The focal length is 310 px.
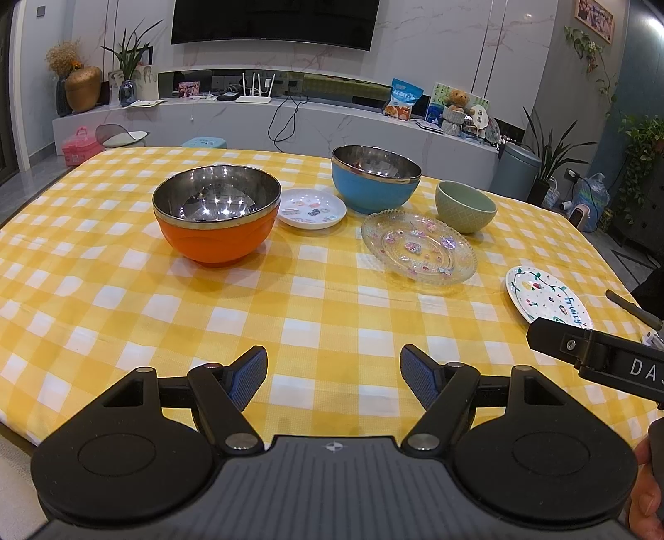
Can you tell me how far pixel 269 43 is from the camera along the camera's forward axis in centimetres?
138.9

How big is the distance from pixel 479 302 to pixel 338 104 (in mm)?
1654

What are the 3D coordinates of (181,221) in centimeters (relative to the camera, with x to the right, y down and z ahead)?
(-12.2, -4.3, 22.8)

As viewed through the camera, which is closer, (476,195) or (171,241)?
(171,241)

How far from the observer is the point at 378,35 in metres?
1.351

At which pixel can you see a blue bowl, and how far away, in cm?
[375,178], 35.6 cm

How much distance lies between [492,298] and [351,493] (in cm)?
33.0

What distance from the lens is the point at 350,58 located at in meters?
1.456

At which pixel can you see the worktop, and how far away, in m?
(332, 299), 0.284 m

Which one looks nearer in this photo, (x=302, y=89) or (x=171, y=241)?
(x=171, y=241)

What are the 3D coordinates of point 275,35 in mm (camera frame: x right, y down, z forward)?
(-309, -1289, 1290)

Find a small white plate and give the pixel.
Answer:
(311, 207)

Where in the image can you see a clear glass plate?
(419, 246)

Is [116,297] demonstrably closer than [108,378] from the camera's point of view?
No

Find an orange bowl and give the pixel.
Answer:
[216, 219]

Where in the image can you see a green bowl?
[465, 206]

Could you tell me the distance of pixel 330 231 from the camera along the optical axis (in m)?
0.373

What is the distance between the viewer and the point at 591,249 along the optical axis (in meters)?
0.515

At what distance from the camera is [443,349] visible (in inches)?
10.12

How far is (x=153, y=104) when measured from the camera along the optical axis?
4.551ft

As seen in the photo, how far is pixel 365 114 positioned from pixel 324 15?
0.628 meters

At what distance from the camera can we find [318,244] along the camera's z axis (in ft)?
1.142

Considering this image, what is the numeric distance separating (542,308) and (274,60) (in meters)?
1.816
